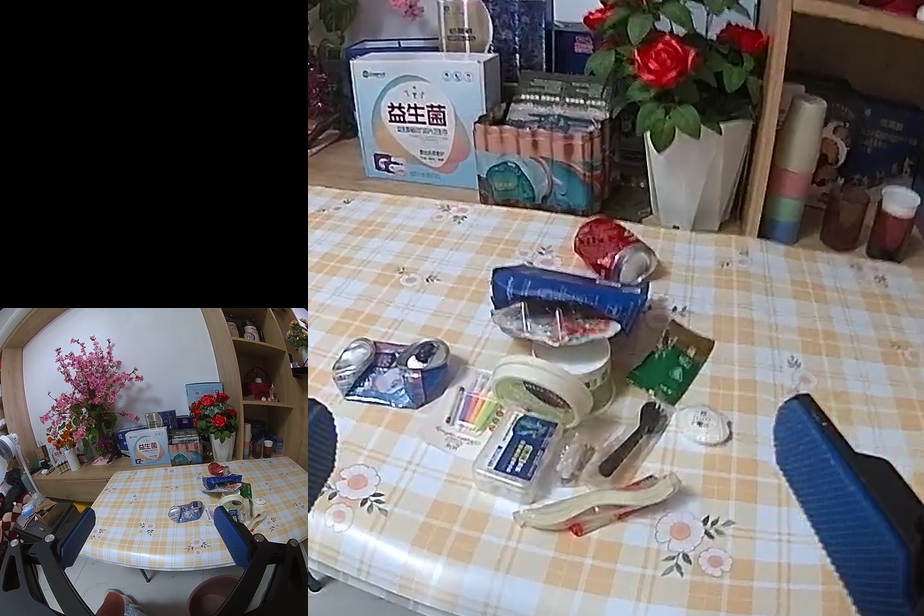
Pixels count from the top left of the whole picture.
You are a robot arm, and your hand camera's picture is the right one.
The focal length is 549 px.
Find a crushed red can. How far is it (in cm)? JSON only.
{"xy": [615, 247], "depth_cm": 69.2}
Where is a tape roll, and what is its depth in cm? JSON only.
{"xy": [548, 384], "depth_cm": 42.2}
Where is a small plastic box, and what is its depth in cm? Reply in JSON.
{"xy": [519, 455], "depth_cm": 42.0}
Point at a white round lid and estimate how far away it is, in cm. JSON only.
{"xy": [704, 424], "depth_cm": 46.4}
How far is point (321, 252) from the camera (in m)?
0.734
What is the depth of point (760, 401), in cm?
50.3
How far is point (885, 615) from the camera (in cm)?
6.1
